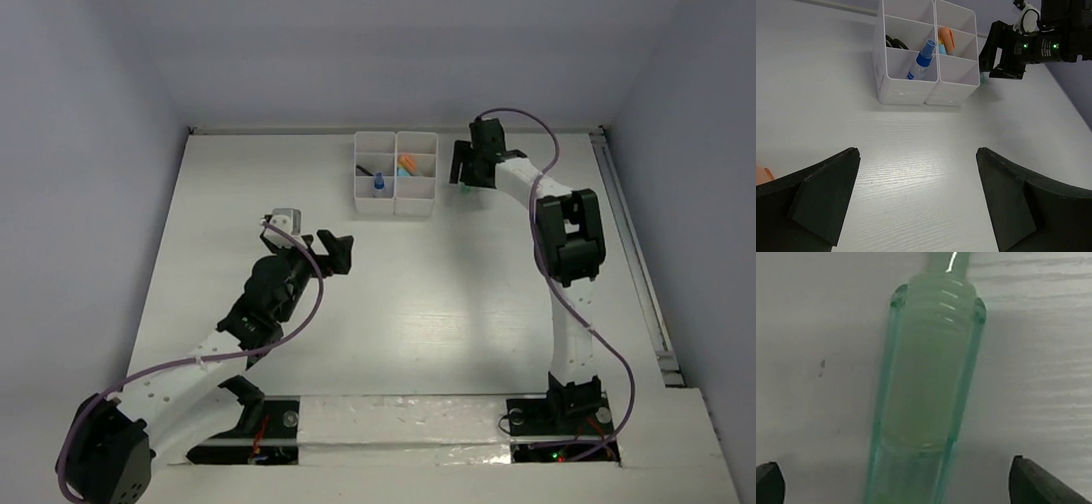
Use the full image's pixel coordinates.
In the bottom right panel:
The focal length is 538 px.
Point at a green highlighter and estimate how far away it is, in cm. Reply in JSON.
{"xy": [923, 419], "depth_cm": 15.7}
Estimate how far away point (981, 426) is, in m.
0.161
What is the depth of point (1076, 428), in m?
0.159
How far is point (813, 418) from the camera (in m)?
0.167
